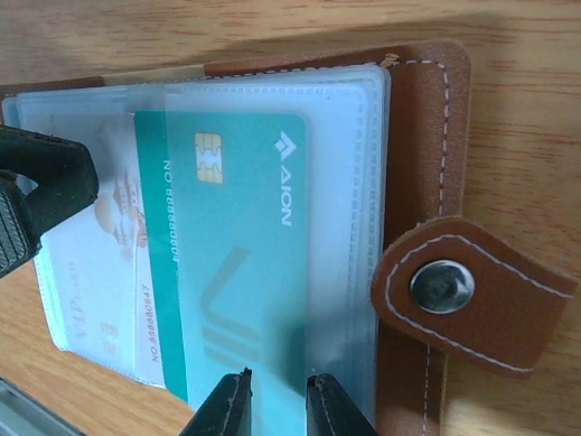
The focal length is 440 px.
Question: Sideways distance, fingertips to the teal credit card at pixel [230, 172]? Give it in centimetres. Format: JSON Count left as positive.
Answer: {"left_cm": 1.1}

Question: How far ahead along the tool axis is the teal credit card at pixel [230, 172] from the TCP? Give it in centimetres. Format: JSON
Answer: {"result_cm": 2.2}

